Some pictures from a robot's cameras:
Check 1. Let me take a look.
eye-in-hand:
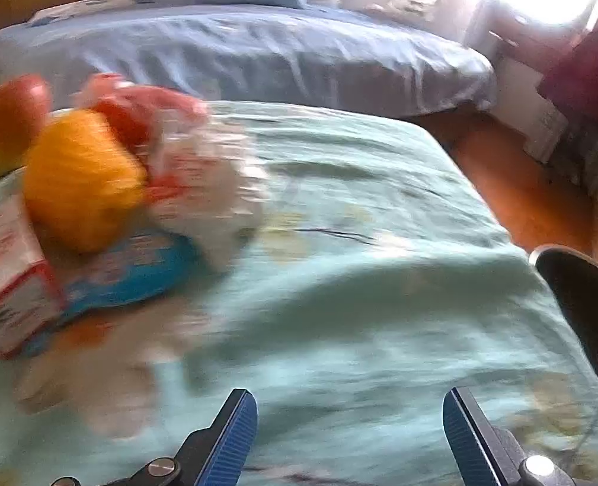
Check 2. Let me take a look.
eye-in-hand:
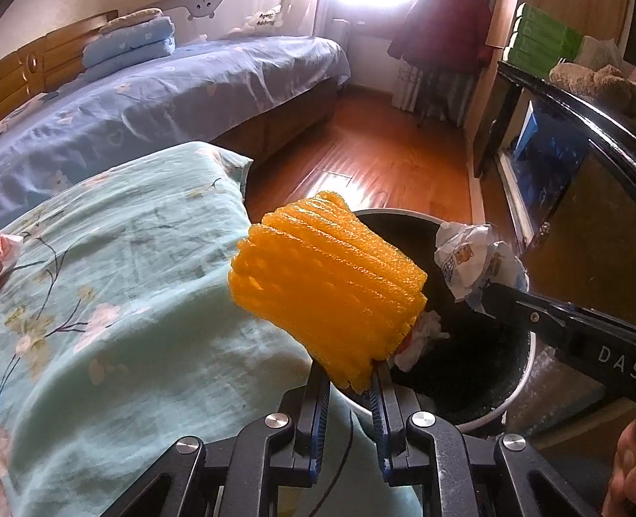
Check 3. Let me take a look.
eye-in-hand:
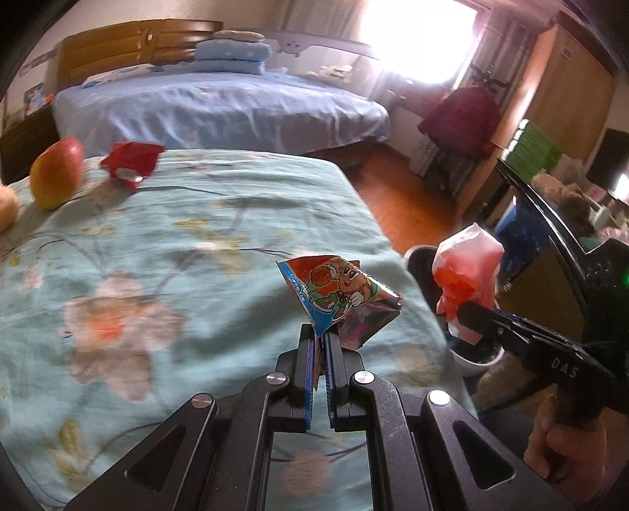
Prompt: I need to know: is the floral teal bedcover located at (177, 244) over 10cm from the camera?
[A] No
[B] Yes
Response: B

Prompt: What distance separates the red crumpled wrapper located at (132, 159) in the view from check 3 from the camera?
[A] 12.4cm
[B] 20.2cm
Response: B

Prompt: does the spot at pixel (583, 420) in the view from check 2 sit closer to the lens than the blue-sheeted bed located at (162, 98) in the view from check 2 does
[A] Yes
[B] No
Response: A

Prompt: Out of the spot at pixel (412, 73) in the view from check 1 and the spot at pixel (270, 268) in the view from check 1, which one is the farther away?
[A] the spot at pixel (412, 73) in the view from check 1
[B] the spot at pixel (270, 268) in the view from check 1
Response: A

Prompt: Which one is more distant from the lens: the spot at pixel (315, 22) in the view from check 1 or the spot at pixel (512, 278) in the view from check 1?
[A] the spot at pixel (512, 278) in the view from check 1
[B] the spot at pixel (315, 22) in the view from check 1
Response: B

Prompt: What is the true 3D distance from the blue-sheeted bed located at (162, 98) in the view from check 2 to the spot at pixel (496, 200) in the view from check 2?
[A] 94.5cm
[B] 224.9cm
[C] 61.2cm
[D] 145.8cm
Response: A

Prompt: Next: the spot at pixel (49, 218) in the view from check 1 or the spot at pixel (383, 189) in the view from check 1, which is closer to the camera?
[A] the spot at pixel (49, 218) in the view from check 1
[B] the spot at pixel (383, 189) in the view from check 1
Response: A

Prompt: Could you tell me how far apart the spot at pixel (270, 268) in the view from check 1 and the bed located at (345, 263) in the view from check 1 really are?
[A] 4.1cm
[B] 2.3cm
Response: A

